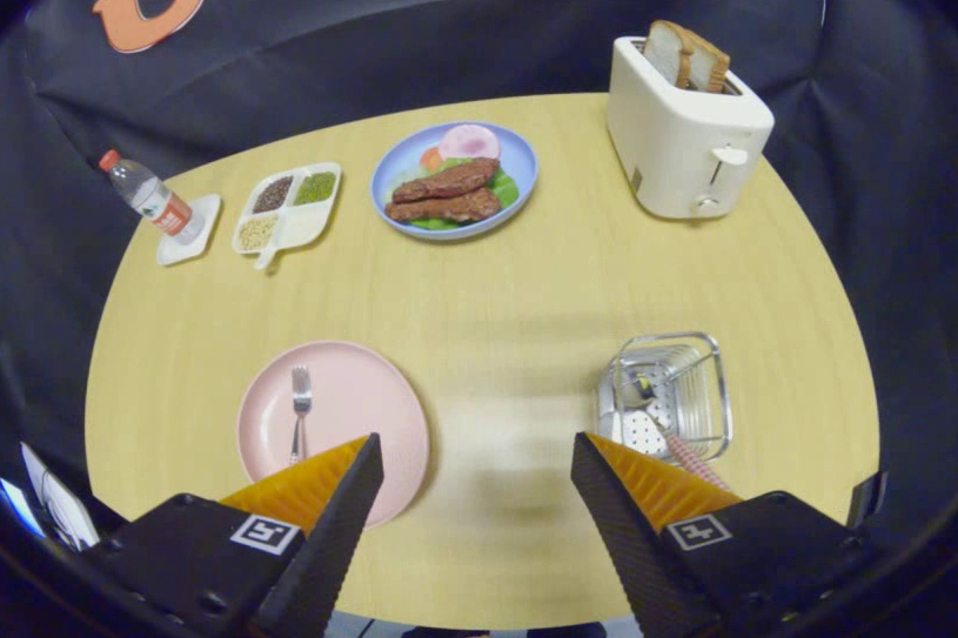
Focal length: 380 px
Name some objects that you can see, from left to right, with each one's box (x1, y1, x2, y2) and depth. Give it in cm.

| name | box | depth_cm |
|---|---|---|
| white coaster | [156, 194, 222, 266] | 45.1 |
| white divided tray | [232, 162, 341, 270] | 43.6 |
| pink plate | [237, 341, 429, 528] | 32.6 |
| blue bowl | [370, 121, 538, 241] | 44.9 |
| brown meat piece | [387, 188, 502, 223] | 39.1 |
| brown meat piece | [393, 157, 500, 203] | 40.6 |
| metal wire basket | [598, 333, 732, 464] | 29.7 |
| white toaster | [607, 36, 773, 219] | 30.0 |
| bread slice | [643, 20, 730, 93] | 27.5 |

